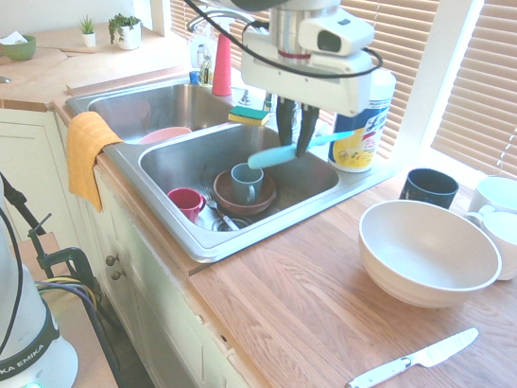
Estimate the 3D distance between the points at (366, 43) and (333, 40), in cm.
4.2
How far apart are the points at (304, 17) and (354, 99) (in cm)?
11.6
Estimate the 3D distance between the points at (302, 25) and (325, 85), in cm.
8.2
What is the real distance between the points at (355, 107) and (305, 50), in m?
0.096
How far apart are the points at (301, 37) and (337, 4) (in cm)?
5.6
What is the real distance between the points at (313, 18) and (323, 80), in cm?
7.8
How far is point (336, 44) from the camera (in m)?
0.433
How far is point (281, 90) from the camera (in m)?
0.540
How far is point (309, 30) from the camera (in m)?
0.443
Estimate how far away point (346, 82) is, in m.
0.461
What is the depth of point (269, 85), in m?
0.551
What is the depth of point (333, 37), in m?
0.431
